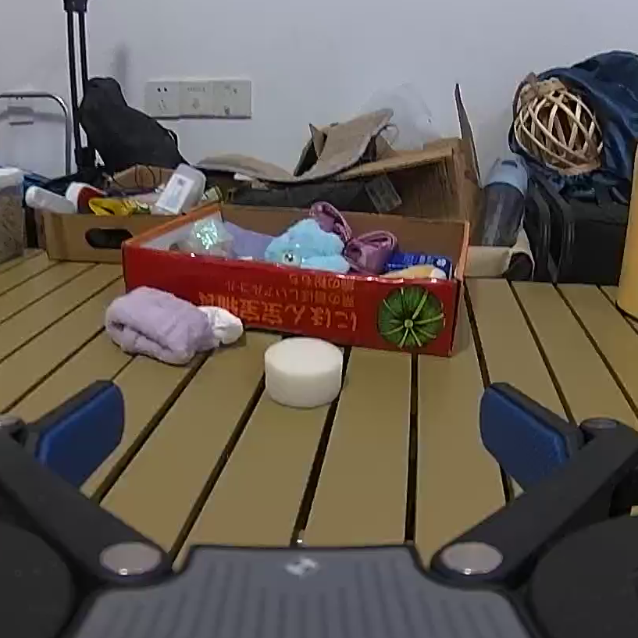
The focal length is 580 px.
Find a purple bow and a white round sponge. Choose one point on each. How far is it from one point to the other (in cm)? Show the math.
Purple bow: pixel (365, 244), depth ≈ 66.0 cm
White round sponge: pixel (303, 372), depth ≈ 41.2 cm
Offset in the image plane ≈ 11.8 cm
Depth offset = 66.0 − 41.2 = 24.8 cm
Distance = √(offset in the image plane² + depth offset²) = √(11.8² + 24.8²) = 27.5 cm
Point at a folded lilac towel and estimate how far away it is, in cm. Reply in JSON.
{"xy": [162, 325], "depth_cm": 46.6}
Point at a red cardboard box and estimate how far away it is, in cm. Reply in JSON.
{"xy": [287, 301], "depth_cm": 51.2}
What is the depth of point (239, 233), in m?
0.699
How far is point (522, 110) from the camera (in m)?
1.057
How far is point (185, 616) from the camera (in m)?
0.047
